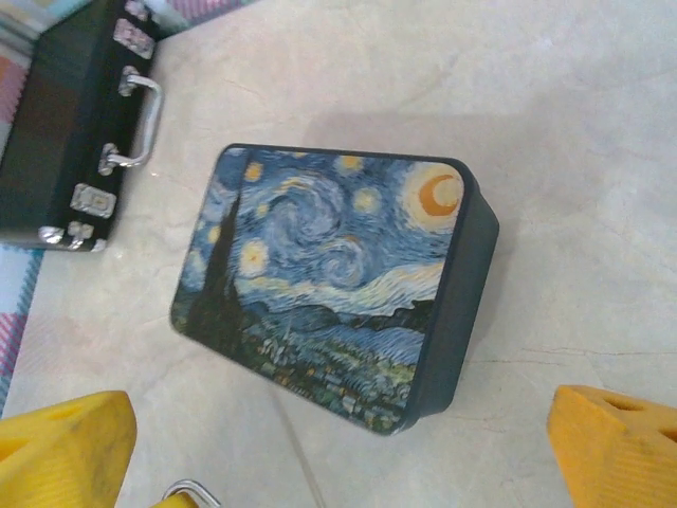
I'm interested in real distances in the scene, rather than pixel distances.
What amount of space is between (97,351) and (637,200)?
484mm

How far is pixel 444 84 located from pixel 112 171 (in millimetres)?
367

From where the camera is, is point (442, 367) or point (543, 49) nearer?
point (442, 367)

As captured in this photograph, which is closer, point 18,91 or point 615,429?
point 615,429

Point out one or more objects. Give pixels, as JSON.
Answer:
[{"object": "very small padlock", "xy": [190, 490]}]

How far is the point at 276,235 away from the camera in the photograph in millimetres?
235

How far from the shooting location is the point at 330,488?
0.266m

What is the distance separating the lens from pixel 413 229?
19.1 cm

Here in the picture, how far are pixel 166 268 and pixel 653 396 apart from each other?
38.1cm

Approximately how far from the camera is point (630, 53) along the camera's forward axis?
227 millimetres

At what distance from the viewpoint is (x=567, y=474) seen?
88 millimetres

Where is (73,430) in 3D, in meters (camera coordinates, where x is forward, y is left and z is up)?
(0.075, 0.047, -0.032)

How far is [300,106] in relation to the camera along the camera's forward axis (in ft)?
1.164

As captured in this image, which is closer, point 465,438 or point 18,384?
point 465,438

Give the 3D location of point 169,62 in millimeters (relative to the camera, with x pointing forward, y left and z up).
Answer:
(486, 193, 227)

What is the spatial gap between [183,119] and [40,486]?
0.436 metres

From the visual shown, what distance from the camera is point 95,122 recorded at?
444 mm

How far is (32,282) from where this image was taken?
2.023ft
